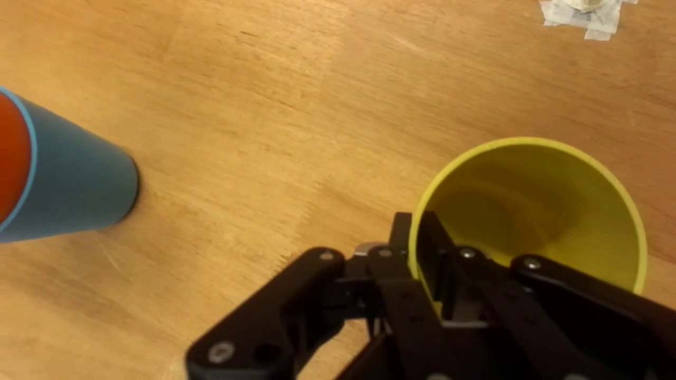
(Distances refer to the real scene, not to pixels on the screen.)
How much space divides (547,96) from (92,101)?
287 mm

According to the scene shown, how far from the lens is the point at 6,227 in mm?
167

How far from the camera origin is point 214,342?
8.7 centimetres

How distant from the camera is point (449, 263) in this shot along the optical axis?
126mm

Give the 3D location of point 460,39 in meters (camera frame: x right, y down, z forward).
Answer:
(0.070, -0.090, 0.227)

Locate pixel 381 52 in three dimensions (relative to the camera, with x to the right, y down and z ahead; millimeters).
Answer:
(25, -84, 234)

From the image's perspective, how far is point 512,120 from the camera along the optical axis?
21.7cm

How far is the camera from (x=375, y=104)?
0.758 feet

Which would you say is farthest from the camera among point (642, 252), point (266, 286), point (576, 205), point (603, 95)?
point (603, 95)

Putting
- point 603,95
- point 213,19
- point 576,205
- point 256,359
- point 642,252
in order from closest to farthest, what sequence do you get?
point 256,359
point 642,252
point 576,205
point 603,95
point 213,19

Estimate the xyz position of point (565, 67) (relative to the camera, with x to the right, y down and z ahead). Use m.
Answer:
(0.126, -0.070, 0.215)

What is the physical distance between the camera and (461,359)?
0.270 feet

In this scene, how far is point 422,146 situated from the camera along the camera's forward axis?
22.4cm

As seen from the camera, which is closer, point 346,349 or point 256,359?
point 256,359

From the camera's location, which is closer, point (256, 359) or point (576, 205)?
point (256, 359)

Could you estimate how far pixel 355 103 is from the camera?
0.233 m

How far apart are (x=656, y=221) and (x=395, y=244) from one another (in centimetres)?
15.7

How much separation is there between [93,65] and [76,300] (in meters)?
0.157

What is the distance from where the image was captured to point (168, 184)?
24.8cm

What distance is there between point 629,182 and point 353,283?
0.176m

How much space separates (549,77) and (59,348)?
34.0cm

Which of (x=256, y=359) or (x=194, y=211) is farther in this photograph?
(x=194, y=211)

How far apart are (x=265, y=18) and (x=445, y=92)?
4.85 inches
